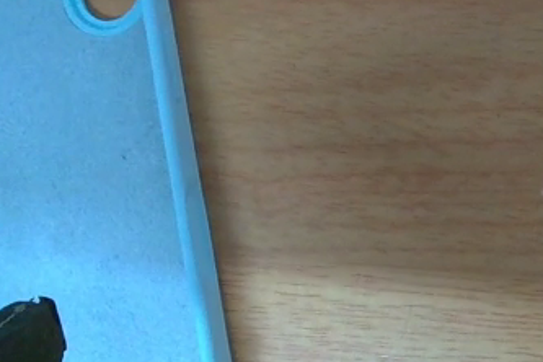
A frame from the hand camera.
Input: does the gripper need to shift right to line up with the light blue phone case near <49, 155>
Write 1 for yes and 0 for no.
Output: 0
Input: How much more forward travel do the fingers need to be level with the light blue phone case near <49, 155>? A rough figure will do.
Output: 3 inches
